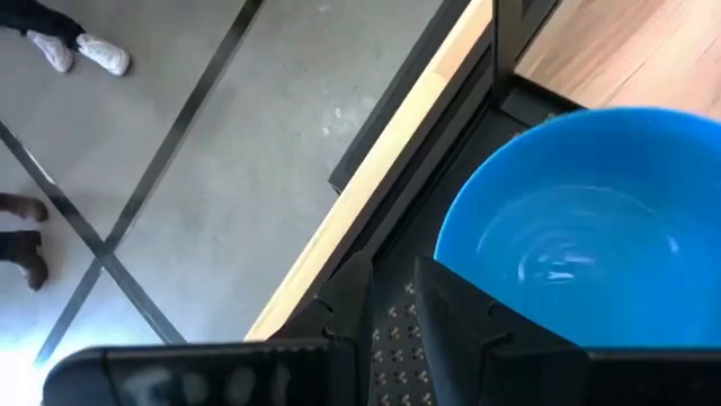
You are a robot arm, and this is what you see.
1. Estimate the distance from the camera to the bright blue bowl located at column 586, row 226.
6.1 in
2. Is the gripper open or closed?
The gripper is open, with a gap between its fingers.
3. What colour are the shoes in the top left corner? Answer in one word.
White
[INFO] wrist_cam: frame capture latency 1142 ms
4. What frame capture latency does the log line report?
The log line reports a frame capture latency of 1142 ms.
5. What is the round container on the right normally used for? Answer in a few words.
Holding food or liquids
